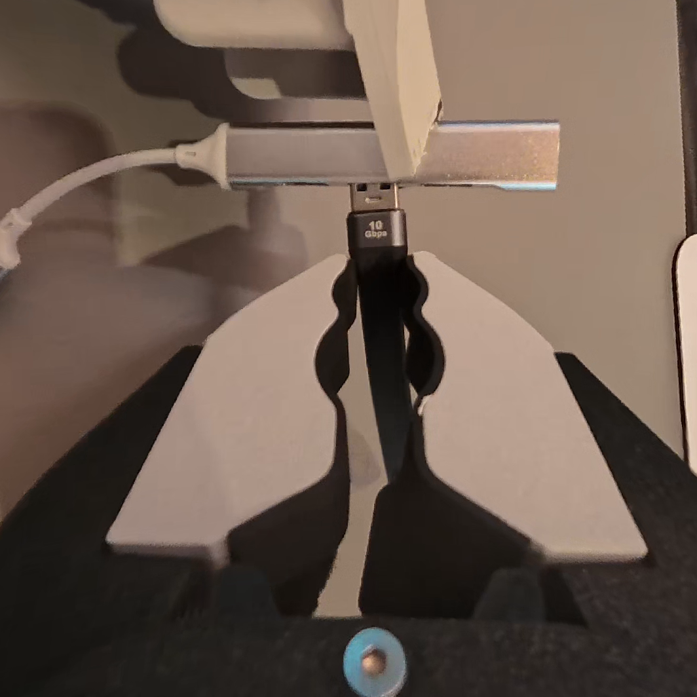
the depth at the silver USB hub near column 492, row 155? Around 12.1 centimeters.
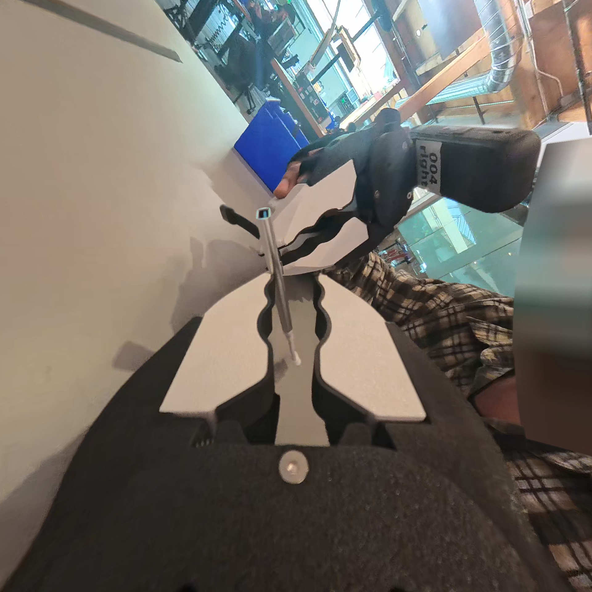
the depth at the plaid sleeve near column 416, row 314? Around 45.8 centimeters.
